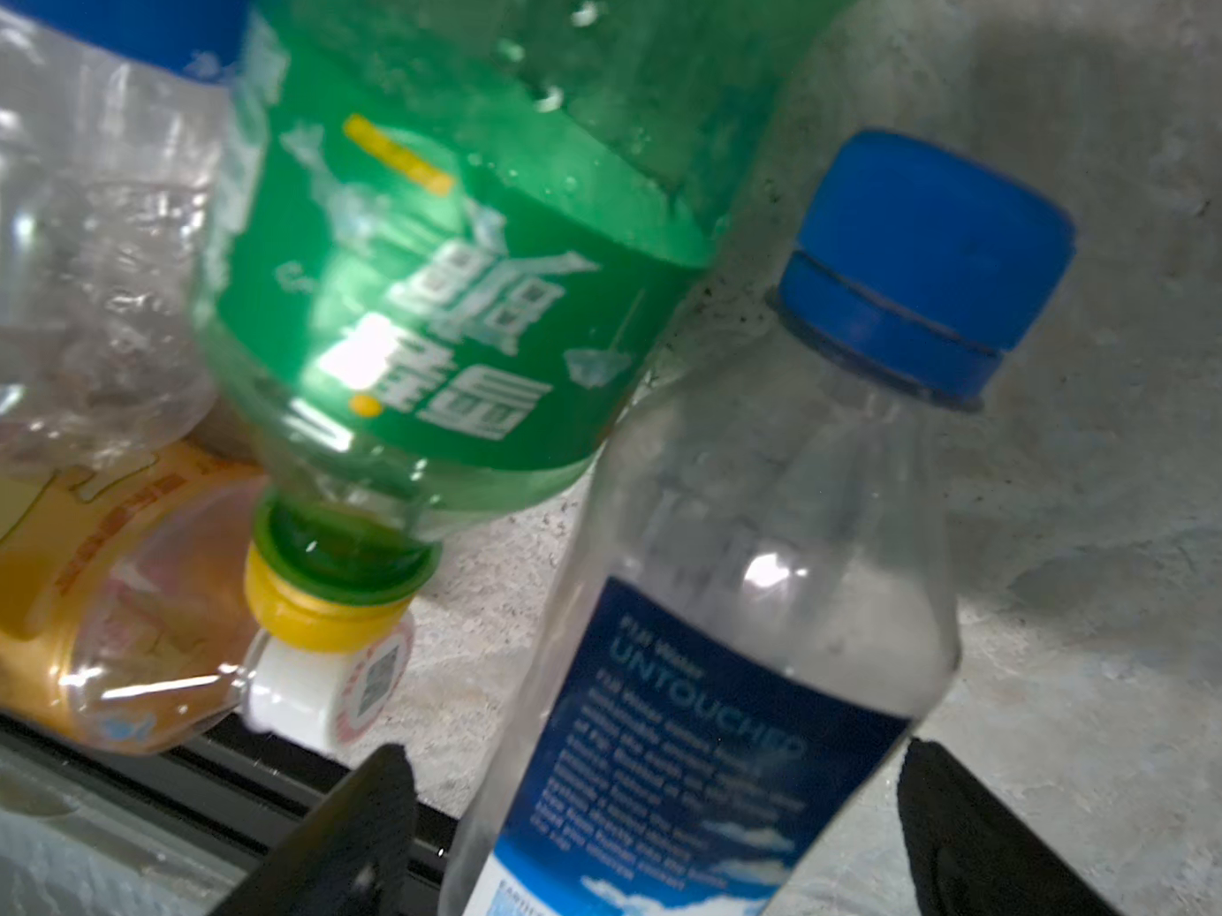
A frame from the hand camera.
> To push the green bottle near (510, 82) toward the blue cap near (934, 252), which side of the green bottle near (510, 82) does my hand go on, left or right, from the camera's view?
Left.
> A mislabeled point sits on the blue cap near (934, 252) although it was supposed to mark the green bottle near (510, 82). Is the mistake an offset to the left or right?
Right.
